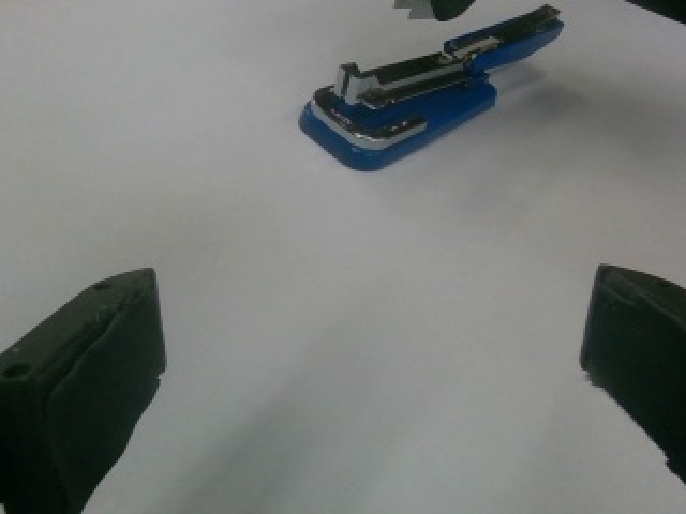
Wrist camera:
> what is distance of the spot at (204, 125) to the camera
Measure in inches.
Approximately 10 in.
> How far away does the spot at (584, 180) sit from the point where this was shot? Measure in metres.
0.27 m.
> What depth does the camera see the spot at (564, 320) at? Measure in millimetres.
201 mm or so.
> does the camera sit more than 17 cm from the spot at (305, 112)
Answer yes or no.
yes
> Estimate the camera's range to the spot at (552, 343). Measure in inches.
Depth: 8 in.
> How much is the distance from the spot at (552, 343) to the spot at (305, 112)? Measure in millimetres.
Somewhere around 166 mm.
